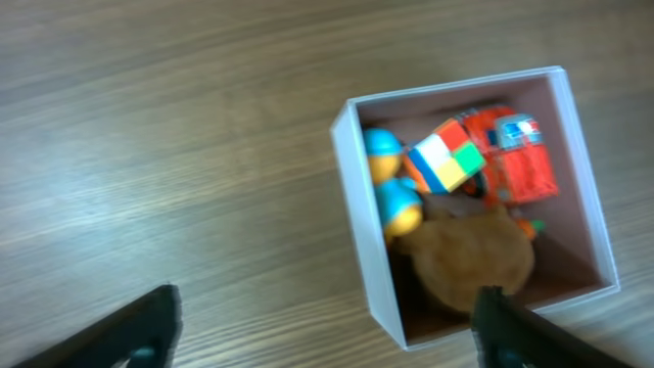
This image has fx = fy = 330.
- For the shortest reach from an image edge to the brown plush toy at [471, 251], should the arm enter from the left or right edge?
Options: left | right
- right
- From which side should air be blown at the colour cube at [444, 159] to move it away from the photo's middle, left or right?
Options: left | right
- left
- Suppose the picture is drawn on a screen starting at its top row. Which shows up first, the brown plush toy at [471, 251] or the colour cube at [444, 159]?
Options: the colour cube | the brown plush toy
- the colour cube
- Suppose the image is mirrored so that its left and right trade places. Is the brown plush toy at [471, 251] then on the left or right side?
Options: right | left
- left
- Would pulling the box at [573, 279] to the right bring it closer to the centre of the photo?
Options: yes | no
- no
